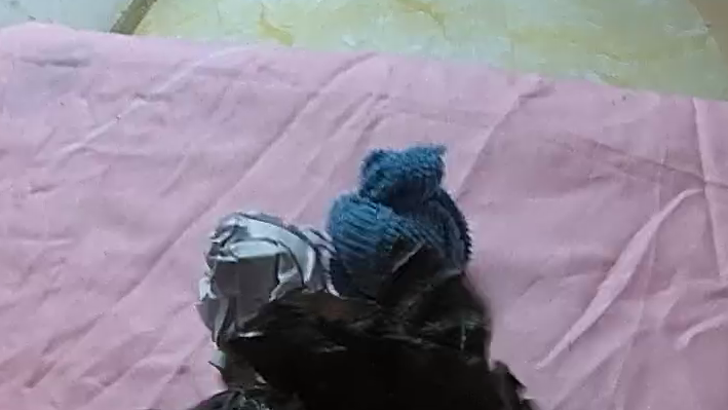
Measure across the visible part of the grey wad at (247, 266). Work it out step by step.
Physical size: about 2.8 cm
Edges: (199, 296), (311, 228)
Size in the image = sqrt((311 - 199)^2 + (296 - 228)^2) = 131 px
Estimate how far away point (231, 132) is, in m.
0.205
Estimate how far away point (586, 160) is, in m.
0.168
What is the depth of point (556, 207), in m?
0.161
